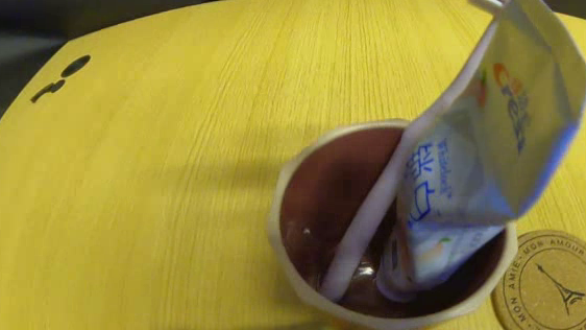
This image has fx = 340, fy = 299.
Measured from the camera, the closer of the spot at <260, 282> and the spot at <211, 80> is the spot at <260, 282>.
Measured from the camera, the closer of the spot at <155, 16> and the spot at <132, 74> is the spot at <132, 74>.
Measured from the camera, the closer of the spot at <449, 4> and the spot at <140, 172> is the spot at <140, 172>.
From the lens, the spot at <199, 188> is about 22.8cm away.
